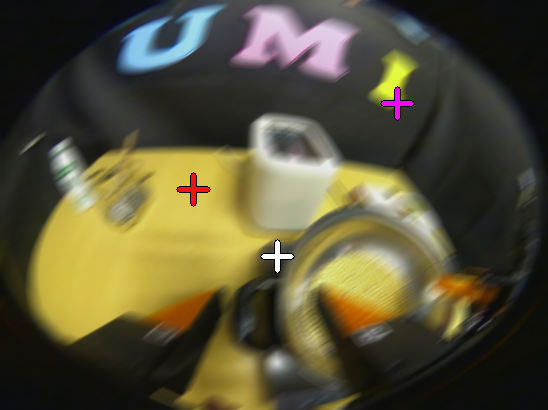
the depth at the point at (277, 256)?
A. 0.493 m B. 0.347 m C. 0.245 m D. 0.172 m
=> C
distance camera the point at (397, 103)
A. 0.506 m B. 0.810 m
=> A
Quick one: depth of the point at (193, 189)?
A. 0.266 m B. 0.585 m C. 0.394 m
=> C
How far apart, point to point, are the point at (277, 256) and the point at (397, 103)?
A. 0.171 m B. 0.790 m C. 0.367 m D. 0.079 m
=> B
